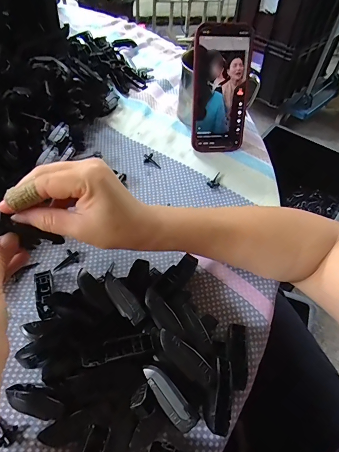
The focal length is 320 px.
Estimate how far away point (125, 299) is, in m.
0.270
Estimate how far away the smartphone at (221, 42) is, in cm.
43.2
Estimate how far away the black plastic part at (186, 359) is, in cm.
24.8
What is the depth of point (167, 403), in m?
0.234
